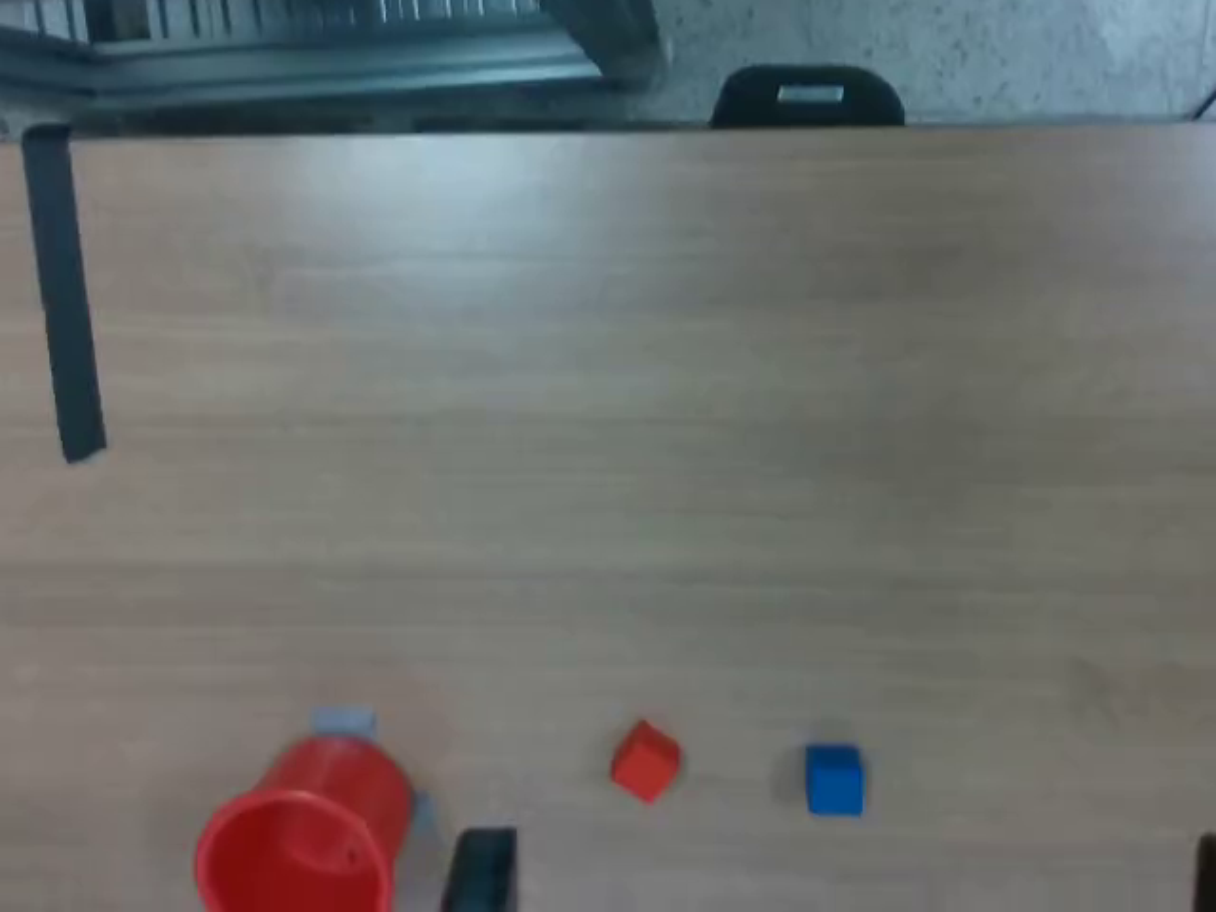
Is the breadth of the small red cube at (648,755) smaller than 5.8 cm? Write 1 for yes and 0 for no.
1
